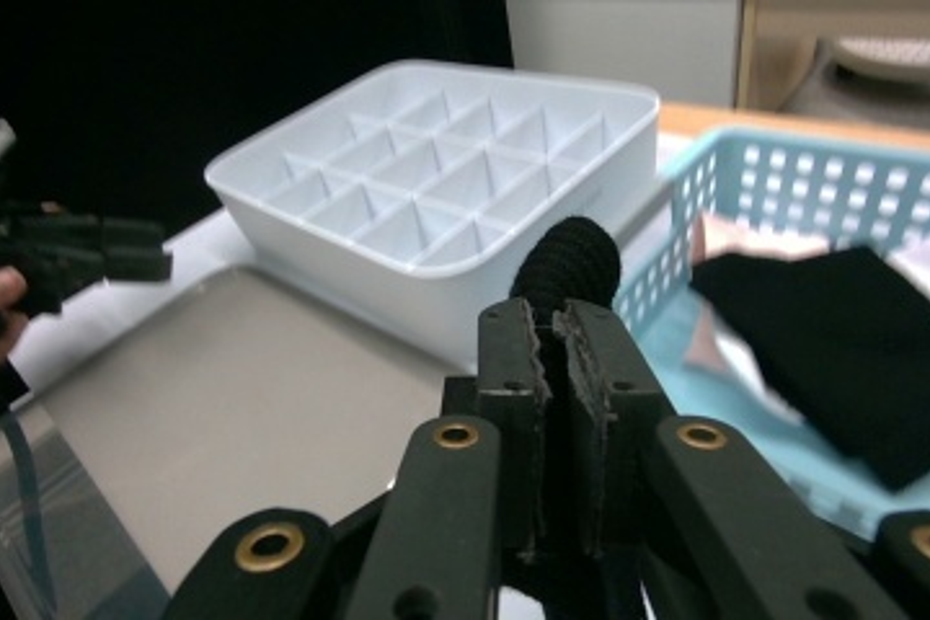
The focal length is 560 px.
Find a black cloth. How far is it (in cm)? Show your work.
Pixel: (877, 368)
Opposite edges: (796, 407), (910, 286)
Size in the image = sqrt((910 - 796)^2 + (407 - 286)^2) = 166 px
Actual size ≈ 7.5 cm
Depth = focal length * actual size / size in the image = 560 * 7.5 / 166 = 25.3 cm
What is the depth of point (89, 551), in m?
0.300
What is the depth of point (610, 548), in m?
0.081
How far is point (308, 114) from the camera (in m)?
0.518
